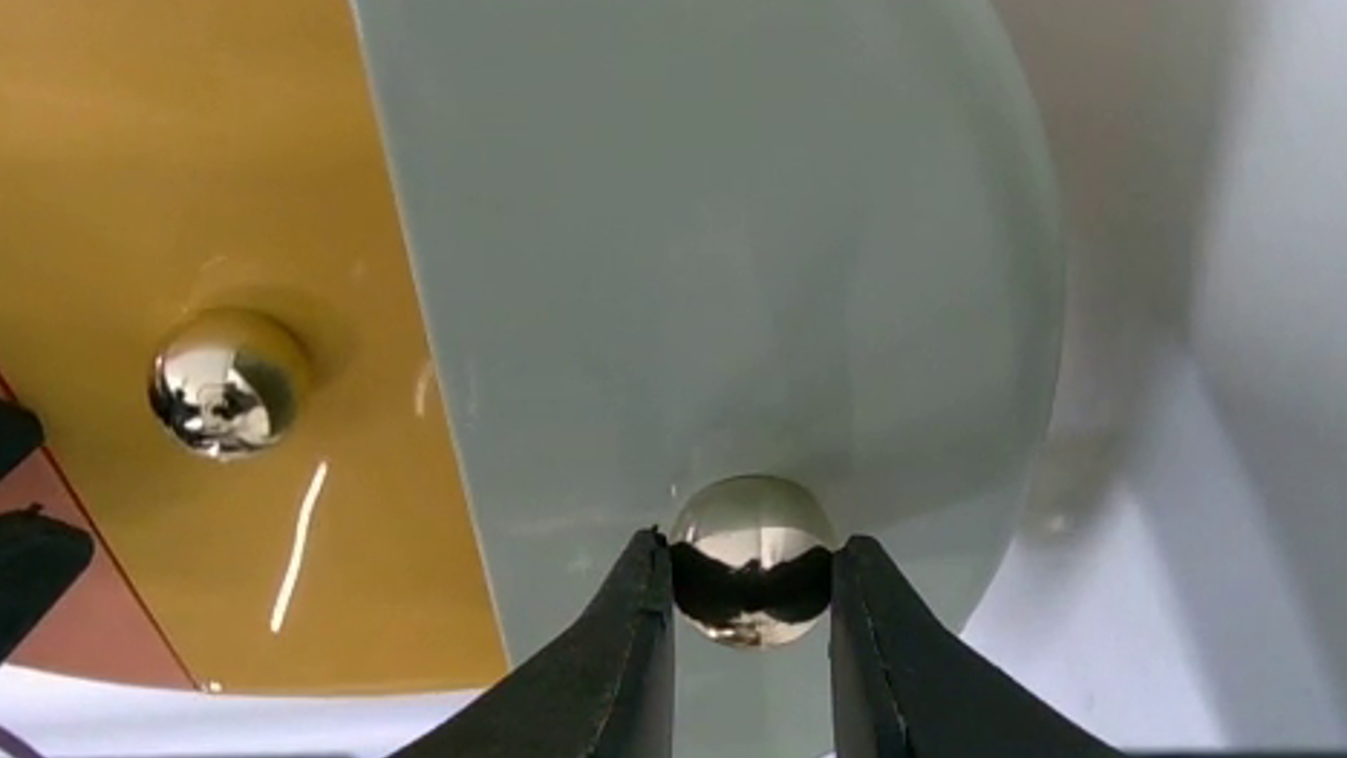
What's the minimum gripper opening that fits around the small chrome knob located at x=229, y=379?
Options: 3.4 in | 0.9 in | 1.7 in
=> 0.9 in
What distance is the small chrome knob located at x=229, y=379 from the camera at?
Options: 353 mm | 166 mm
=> 166 mm
